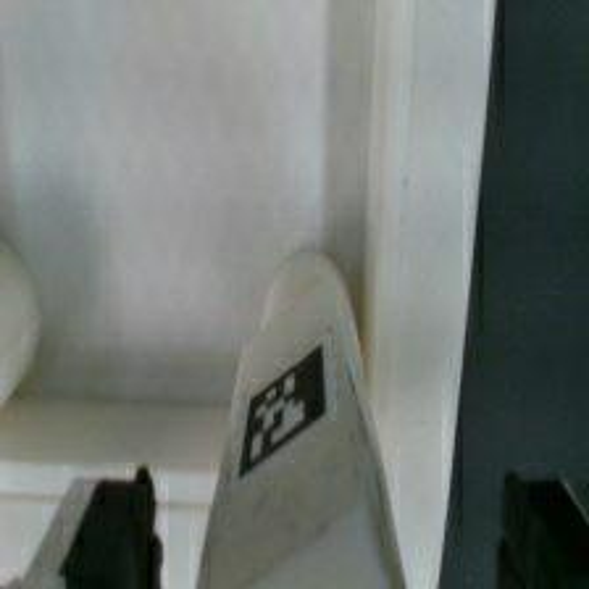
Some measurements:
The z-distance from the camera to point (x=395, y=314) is 5 in.
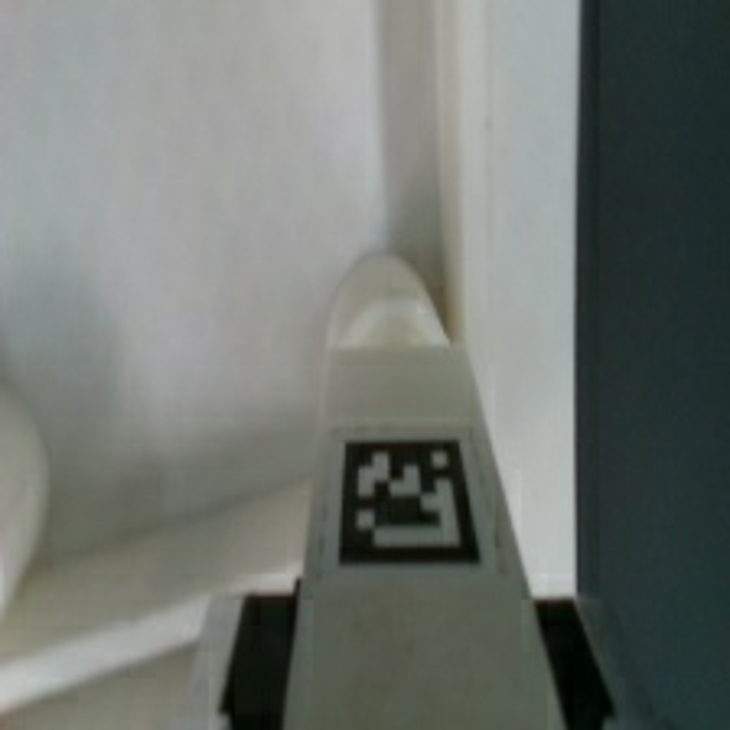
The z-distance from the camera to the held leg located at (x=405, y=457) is 3 in.
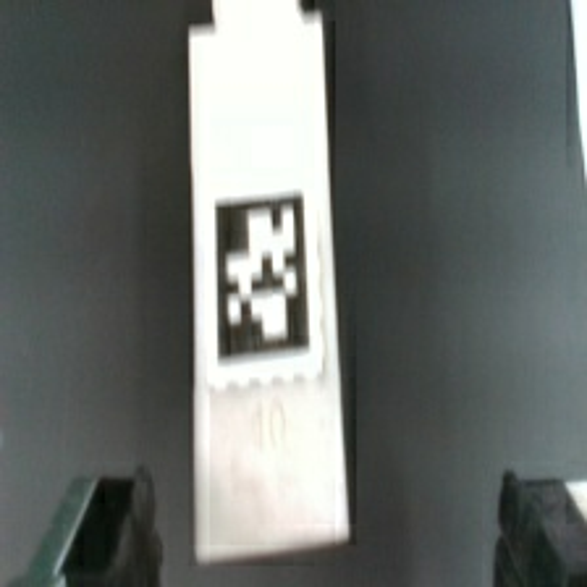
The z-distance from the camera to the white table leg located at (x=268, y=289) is 4 in.
